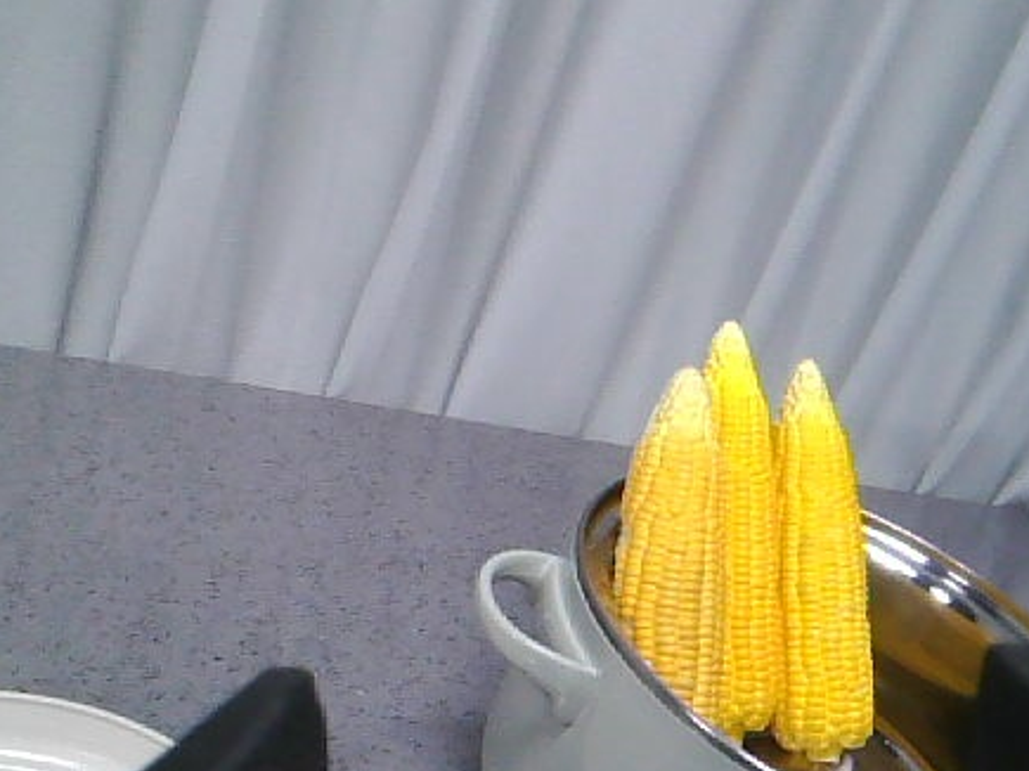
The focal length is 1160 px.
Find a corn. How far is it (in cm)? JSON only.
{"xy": [824, 720], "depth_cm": 49.2}
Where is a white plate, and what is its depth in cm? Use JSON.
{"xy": [15, 762], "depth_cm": 41.7}
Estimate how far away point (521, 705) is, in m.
0.445
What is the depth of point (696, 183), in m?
0.797
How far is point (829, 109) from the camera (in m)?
0.798
